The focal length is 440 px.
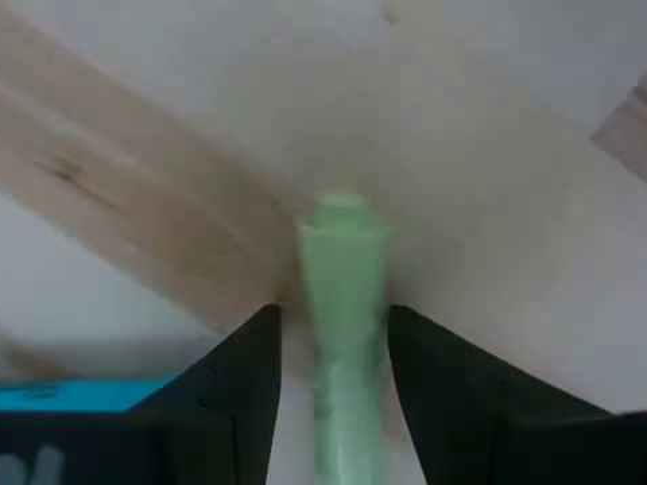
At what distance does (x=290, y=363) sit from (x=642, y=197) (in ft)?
0.313

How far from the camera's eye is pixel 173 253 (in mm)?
112

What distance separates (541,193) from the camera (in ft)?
0.347

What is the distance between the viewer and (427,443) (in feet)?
0.274

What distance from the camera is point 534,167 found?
0.104m

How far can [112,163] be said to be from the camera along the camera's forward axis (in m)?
0.105

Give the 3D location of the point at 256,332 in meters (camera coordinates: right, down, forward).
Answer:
(-0.014, 0.018, 0.087)

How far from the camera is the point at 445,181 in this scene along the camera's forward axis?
0.346 feet

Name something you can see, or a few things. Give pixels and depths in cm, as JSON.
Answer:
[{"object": "green marker", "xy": [340, 290], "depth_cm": 10.5}]

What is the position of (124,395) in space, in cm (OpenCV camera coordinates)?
(-5.3, 4.1, 11.3)

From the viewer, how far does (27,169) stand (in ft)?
0.348

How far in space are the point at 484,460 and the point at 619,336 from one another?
7.5 cm

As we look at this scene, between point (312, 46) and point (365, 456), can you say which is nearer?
point (312, 46)

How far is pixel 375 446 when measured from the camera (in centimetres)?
12.0

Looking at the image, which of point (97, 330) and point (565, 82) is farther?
point (97, 330)

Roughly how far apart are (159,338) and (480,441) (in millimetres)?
88

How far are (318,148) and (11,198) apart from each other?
81 millimetres
